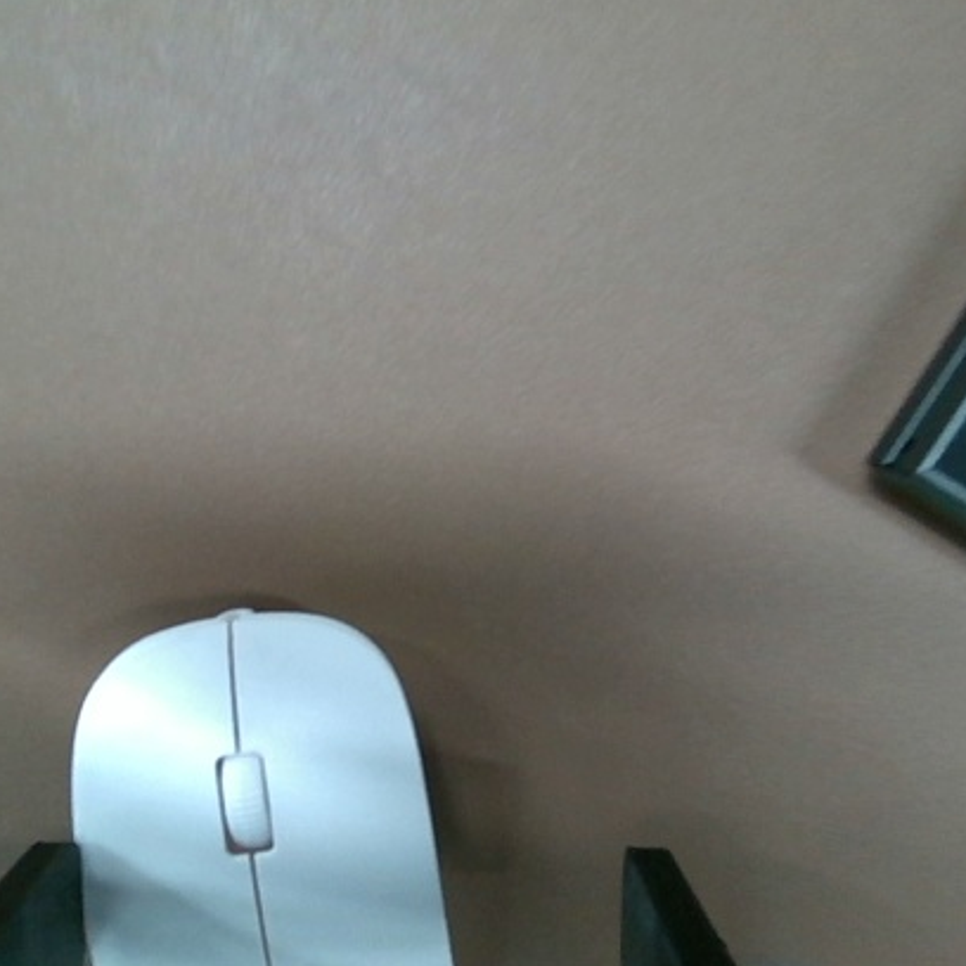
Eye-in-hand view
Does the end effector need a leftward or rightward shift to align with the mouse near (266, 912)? left
